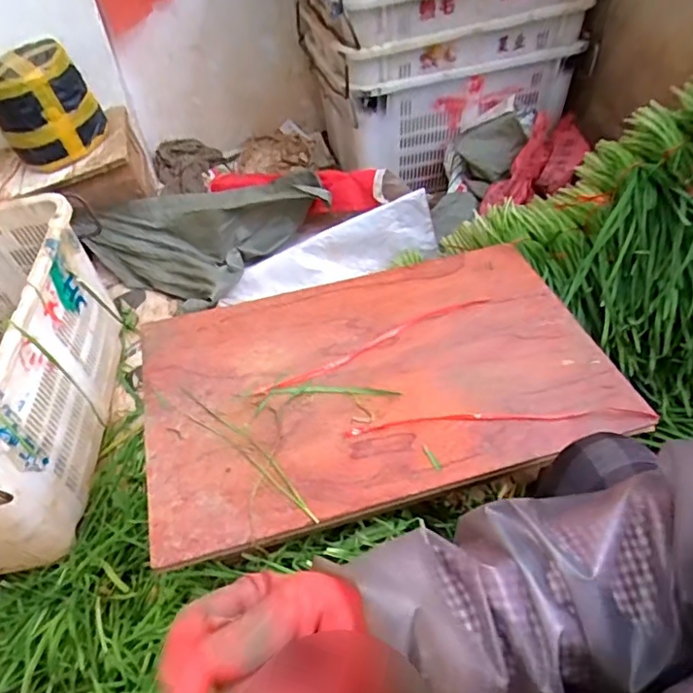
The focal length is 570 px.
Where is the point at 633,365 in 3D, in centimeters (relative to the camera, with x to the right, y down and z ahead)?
(45.7, 3.0, 90.9)

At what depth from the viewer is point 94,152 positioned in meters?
1.46

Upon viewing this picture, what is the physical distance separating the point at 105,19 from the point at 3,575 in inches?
56.85

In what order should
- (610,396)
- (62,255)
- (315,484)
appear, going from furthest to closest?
(62,255) > (610,396) > (315,484)

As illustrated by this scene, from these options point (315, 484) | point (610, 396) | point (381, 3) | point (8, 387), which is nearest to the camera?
point (315, 484)

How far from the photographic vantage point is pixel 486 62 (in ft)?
4.48

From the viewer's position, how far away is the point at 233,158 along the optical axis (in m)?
1.96

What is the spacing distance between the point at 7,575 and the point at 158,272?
2.449 feet

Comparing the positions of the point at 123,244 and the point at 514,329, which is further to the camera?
the point at 123,244

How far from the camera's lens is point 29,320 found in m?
0.96

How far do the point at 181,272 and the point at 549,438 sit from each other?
1.03 metres

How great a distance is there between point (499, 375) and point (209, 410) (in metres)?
0.37

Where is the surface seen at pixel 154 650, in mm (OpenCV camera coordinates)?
(-214, 340, 637)

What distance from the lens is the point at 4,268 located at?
4.312 feet

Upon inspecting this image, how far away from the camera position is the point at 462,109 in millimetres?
1536

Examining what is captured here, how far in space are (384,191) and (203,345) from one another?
83.3cm

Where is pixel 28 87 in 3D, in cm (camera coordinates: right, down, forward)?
(-72.9, -59.4, 130.9)

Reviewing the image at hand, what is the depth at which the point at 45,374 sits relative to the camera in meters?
0.98

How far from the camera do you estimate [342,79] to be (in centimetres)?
148.4

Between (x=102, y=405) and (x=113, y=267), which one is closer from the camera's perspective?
(x=102, y=405)

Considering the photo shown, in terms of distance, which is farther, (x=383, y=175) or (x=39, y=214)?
(x=383, y=175)

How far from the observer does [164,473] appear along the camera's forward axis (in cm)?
65.9

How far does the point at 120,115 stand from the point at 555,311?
1.35 m
